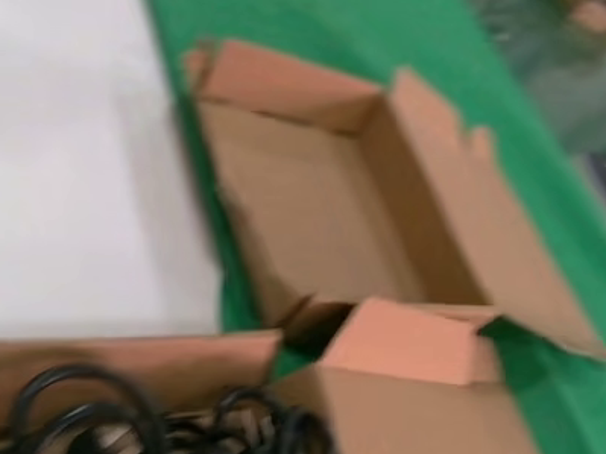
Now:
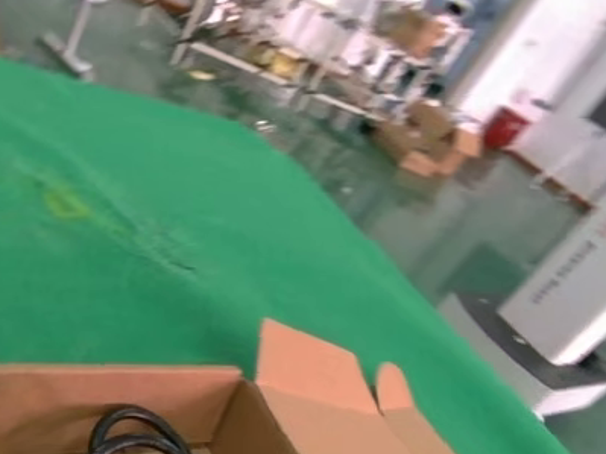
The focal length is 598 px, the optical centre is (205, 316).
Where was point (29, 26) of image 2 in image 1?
out of view
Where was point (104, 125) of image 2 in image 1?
out of view
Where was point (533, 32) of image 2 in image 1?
out of view
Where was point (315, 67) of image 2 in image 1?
out of view
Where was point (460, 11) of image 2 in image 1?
out of view
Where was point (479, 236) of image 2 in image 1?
out of view
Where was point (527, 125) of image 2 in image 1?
out of view
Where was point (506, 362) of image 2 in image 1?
out of view
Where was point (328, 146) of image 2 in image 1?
out of view
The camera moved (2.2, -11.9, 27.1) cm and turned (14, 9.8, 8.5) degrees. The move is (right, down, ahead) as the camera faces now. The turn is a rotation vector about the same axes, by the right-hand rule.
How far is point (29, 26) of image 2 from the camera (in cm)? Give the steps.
Match in image 1: out of view, so can't triangulate
Depth ≈ 322.3 cm
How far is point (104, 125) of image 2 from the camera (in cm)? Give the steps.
Match in image 1: out of view, so can't triangulate
Depth ≈ 64.2 cm
